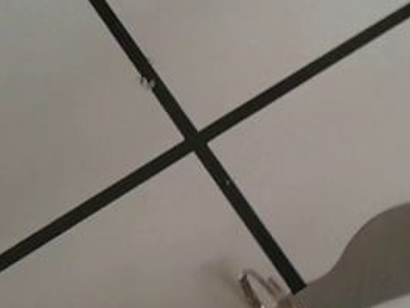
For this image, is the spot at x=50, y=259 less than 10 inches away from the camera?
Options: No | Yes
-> Yes
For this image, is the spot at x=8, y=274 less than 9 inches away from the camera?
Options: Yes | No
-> Yes
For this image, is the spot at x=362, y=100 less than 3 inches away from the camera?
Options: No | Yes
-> No
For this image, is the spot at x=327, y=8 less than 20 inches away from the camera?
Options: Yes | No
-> Yes
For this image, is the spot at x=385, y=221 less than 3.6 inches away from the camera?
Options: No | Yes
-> No
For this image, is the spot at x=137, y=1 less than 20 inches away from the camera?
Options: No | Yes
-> Yes
